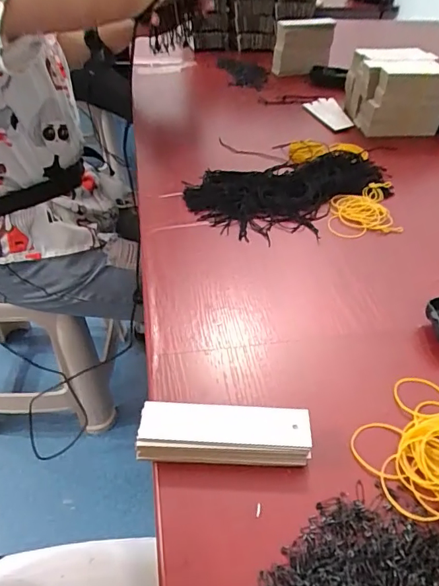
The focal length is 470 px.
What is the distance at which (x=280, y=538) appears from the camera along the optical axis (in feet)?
1.04

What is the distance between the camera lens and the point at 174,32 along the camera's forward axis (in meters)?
0.94

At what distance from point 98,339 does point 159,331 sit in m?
1.11

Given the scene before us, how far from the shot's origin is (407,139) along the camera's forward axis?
2.609ft

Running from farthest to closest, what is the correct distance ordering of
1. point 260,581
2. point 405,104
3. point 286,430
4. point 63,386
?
1. point 63,386
2. point 405,104
3. point 286,430
4. point 260,581

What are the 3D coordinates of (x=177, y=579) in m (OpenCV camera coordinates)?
(-0.027, 0.181, 0.298)

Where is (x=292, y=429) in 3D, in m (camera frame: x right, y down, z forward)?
(0.055, 0.103, 0.350)

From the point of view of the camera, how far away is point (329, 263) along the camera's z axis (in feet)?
1.77

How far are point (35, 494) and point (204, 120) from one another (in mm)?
968

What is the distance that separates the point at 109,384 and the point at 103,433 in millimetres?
149

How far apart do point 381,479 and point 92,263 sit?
25.99 inches

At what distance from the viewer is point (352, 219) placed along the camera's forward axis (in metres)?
0.60

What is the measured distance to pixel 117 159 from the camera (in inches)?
86.04

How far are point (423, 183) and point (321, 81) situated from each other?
15.46 inches

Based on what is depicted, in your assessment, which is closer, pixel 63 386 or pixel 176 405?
pixel 176 405

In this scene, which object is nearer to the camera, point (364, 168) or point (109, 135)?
point (364, 168)

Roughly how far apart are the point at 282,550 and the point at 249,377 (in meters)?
0.14

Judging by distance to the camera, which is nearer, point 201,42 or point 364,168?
point 364,168

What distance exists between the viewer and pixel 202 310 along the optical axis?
47.5 cm

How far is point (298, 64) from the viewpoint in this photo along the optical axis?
1.00m

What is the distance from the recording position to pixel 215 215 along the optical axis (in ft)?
1.96

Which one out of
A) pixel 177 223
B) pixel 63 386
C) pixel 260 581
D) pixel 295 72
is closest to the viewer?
pixel 260 581

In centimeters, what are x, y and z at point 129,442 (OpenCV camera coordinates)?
(-23.5, 38.8, 122.1)
